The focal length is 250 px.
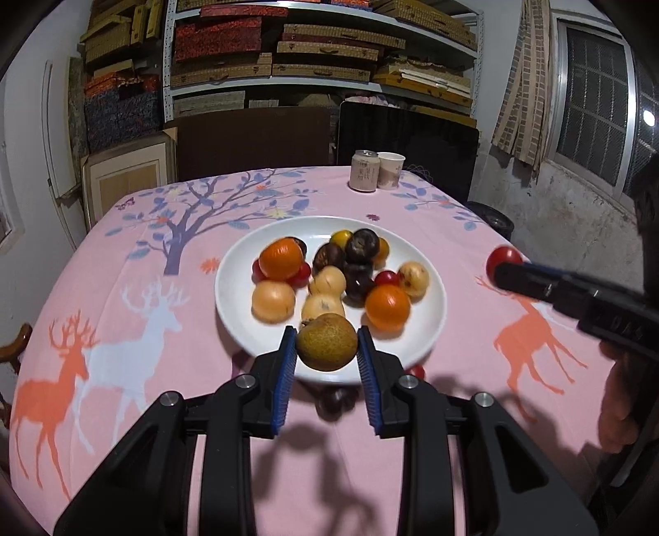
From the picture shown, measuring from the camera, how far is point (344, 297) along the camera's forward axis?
0.933 feet

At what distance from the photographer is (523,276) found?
0.369 ft

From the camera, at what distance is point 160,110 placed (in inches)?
37.44

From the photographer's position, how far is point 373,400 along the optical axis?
0.251 ft

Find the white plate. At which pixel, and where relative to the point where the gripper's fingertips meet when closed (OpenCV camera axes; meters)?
(235, 285), offset (-0.099, -0.020, 0.137)

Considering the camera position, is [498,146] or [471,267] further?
[498,146]

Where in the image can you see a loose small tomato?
(416, 372)

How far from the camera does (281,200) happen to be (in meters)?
0.49

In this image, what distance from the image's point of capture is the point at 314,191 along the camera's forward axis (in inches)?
21.19

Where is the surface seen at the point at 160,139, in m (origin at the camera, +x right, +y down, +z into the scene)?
(-0.839, -0.669, 0.957)

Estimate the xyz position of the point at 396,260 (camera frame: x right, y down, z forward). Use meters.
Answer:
(0.096, -0.015, 0.337)

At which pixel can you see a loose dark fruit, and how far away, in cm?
[336, 402], 17.7 cm

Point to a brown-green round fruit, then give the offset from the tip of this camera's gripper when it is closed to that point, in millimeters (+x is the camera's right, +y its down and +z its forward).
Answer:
[326,341], offset (1, -3, -19)

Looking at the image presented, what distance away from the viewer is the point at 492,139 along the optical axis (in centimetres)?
122.8

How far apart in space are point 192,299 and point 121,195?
49.73 inches

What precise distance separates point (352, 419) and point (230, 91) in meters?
1.44

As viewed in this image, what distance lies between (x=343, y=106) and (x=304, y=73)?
0.28 meters

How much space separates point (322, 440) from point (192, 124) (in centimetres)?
139.5

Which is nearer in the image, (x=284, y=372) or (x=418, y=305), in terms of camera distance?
(x=284, y=372)

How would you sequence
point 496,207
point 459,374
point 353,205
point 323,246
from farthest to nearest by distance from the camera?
point 496,207 > point 353,205 > point 323,246 > point 459,374

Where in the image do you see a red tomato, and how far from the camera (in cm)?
[502, 257], 13.4 cm

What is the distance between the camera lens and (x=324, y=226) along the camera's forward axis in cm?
36.9

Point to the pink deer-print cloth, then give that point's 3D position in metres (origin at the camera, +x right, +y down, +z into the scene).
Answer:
(124,313), at (-0.244, 0.051, 0.233)
